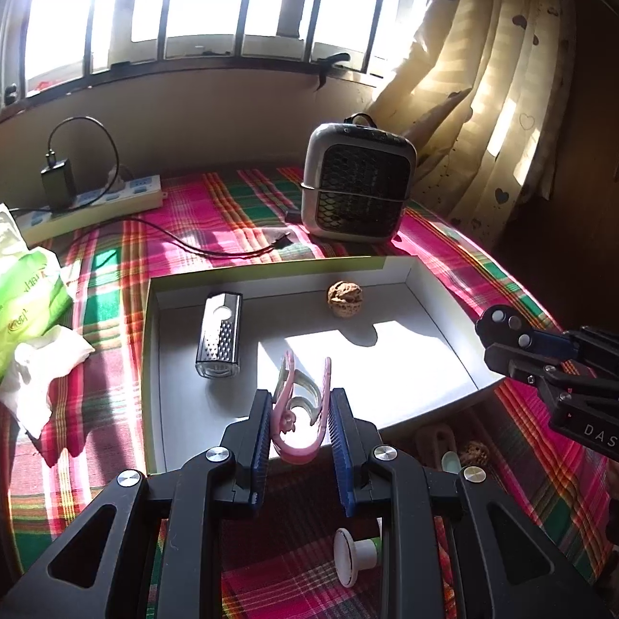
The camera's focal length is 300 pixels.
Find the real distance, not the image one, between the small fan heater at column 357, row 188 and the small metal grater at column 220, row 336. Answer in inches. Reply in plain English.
Best guess: 8.1 inches.
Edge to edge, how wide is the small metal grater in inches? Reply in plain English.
1.0 inches
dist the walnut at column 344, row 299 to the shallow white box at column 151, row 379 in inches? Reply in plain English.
I get 5.9 inches.
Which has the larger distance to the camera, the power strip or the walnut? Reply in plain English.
My answer is the power strip.
